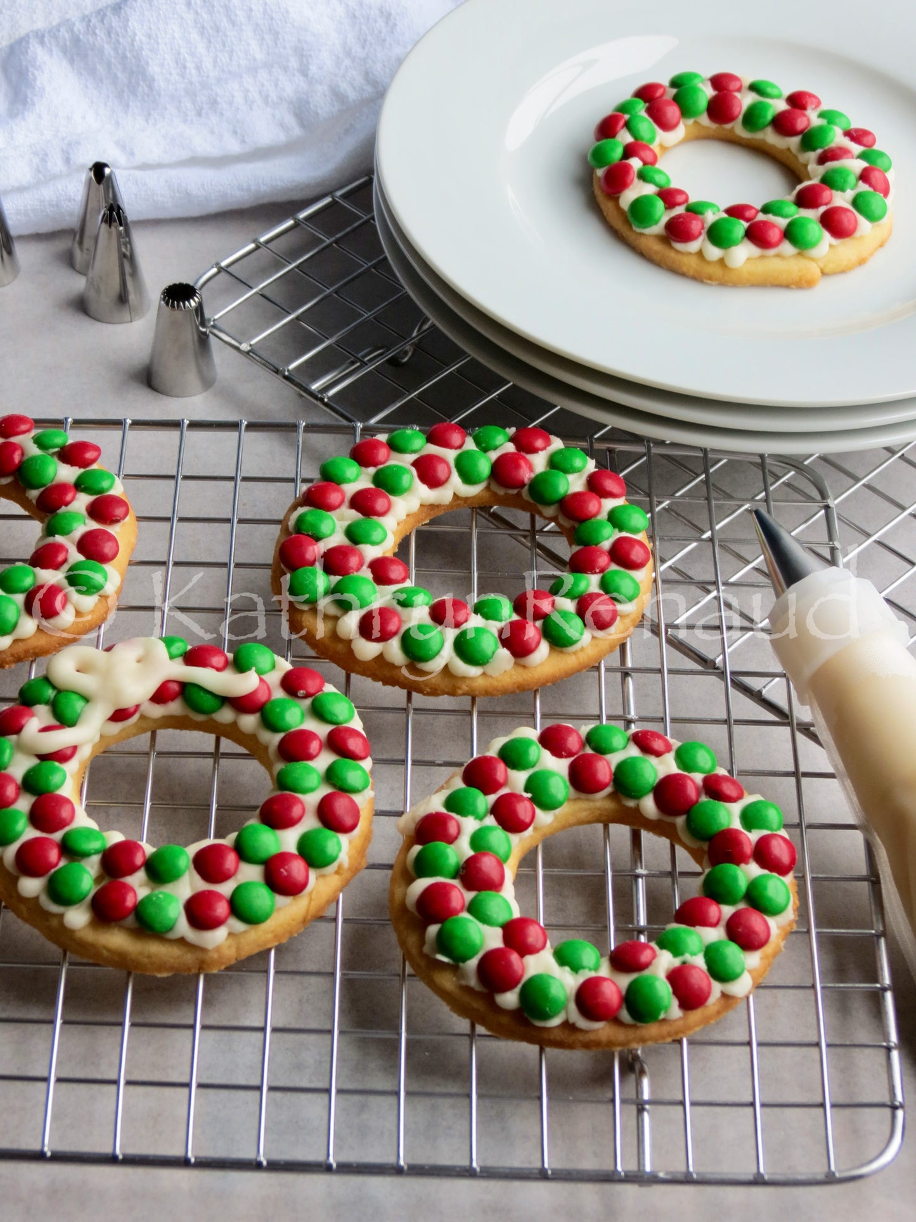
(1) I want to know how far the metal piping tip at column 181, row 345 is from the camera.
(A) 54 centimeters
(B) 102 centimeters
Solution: A
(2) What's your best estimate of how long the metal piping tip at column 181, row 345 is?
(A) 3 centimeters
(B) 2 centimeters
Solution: A
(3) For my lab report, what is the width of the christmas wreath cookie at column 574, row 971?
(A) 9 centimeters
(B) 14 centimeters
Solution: A
